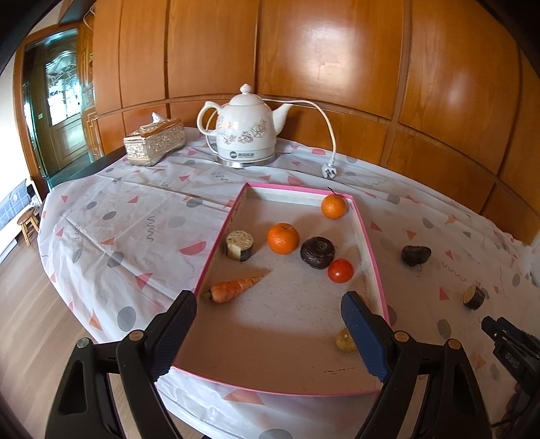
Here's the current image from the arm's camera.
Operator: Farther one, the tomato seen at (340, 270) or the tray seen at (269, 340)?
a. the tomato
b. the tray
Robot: a. the tomato
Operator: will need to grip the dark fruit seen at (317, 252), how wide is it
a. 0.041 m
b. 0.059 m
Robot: a. 0.041 m
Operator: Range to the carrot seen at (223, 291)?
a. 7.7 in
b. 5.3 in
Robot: a. 7.7 in
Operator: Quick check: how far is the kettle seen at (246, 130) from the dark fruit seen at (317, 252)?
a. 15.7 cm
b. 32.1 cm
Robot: b. 32.1 cm
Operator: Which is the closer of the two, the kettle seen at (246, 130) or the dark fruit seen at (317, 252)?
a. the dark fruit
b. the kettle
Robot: a. the dark fruit
